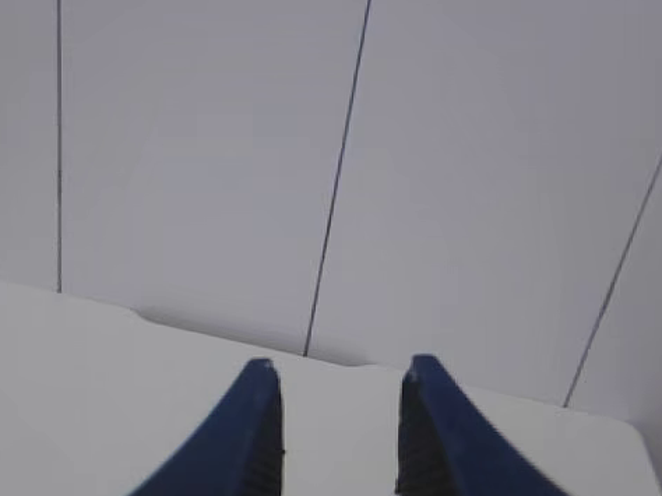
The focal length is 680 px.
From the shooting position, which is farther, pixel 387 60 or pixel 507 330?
pixel 507 330

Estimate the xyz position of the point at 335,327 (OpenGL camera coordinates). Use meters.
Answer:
(0.007, -0.117, -1.008)

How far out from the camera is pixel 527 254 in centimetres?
89.2

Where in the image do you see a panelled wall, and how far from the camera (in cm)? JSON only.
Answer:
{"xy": [356, 120], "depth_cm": 85.1}

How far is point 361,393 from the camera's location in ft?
3.168

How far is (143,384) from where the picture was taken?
92.4cm

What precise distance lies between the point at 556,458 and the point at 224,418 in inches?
35.08

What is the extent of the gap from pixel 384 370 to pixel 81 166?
52.2cm

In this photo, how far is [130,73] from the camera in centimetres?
88.4

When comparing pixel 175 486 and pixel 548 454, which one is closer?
pixel 175 486

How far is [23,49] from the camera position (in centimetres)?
89.8

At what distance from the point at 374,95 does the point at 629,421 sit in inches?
23.26

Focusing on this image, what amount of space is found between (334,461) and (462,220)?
34.3 cm

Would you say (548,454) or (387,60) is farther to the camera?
(548,454)

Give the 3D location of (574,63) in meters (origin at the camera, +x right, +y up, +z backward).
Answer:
(0.276, 0.209, -0.771)

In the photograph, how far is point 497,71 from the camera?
79.1cm

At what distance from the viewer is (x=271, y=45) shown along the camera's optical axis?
2.716 feet

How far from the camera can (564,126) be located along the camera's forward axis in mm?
806
